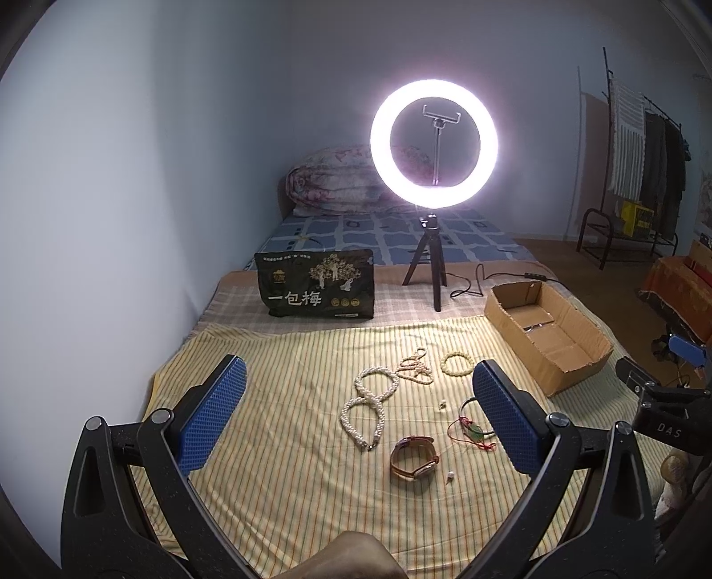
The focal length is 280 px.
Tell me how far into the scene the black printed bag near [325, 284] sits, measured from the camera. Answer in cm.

approximately 53.8 cm

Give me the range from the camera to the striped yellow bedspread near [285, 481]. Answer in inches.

approximately 10.4 in

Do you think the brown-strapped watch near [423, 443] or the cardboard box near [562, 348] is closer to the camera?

the brown-strapped watch

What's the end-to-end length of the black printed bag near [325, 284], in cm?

approximately 23.7 cm

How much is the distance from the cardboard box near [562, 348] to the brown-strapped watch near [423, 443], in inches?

approximately 13.7 in

